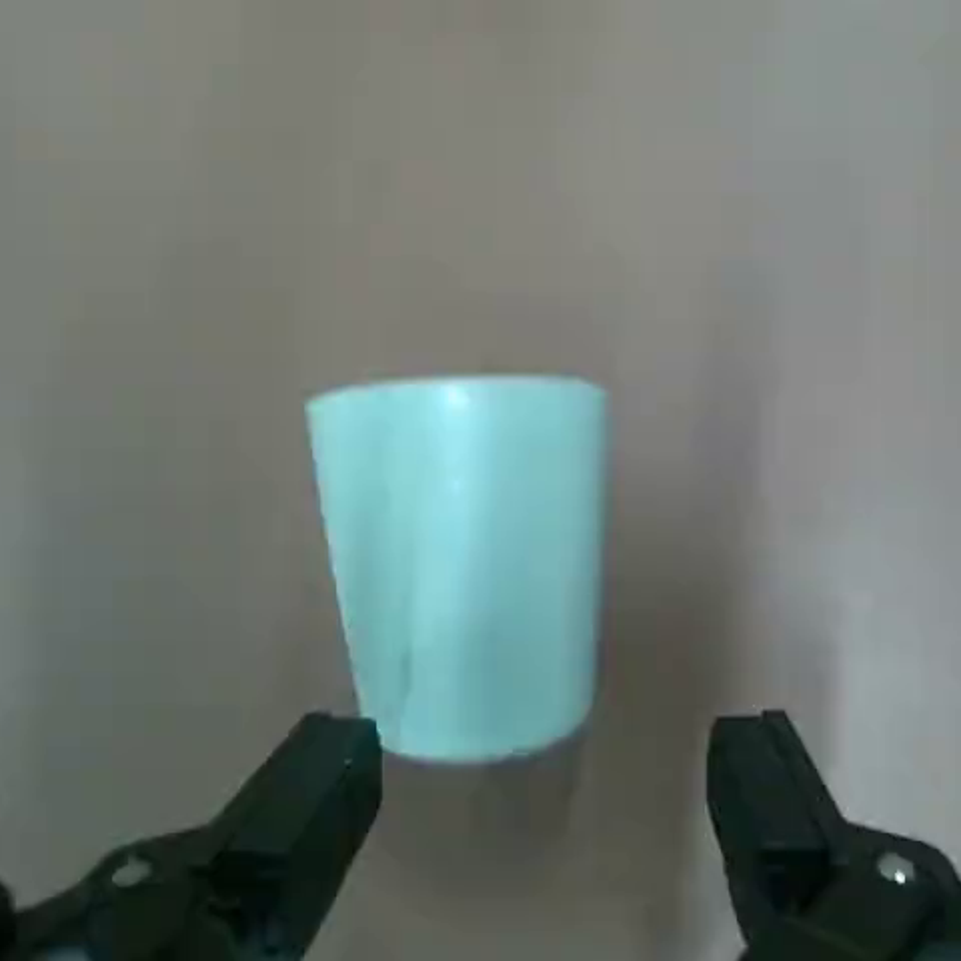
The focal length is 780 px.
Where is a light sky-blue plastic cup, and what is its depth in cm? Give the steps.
Pixel: (461, 485)
Endpoints: (456, 379), (456, 761)
Span in the image = 761 - 379 = 382 px
Physical span ~ 8.3 cm
Depth = focal length * physical span / span in the image = 780 * 8.3 / 382 = 16.9 cm
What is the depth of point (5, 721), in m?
0.233
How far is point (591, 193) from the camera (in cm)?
23.4
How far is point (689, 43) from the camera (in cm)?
23.7
